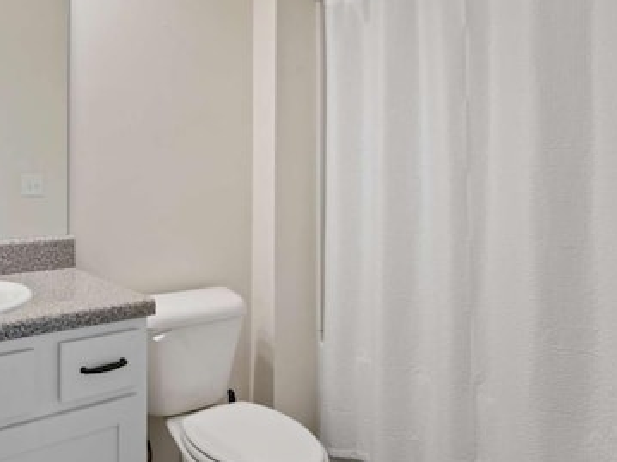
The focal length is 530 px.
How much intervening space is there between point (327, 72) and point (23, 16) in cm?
113

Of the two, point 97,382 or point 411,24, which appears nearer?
point 97,382

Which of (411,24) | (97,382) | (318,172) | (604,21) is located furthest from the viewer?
(318,172)

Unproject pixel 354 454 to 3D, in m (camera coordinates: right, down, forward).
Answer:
(0.16, 0.85, 2.15)

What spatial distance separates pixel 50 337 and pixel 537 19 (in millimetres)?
1491

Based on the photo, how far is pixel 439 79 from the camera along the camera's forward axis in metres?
1.76

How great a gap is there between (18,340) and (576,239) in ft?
4.56

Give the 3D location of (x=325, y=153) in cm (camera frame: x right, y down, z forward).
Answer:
(6, -32, 216)

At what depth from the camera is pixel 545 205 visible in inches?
60.9

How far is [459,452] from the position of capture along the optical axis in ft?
5.96

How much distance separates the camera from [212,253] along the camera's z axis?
2.05 metres

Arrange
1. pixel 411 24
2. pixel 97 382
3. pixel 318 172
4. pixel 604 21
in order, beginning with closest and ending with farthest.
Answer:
pixel 97 382 < pixel 604 21 < pixel 411 24 < pixel 318 172

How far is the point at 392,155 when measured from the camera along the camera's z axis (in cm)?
190

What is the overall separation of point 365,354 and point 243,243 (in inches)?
24.9

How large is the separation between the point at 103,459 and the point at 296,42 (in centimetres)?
161

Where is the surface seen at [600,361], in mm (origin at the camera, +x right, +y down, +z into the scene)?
(730, 324, 1486)

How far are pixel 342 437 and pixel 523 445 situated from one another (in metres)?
0.74

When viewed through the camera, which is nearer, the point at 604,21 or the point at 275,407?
the point at 604,21

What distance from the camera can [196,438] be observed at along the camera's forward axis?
1497 mm

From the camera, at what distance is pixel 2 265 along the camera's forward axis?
148 centimetres

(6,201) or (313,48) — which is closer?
(6,201)

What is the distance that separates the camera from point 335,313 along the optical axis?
2149mm

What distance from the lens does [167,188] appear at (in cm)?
189
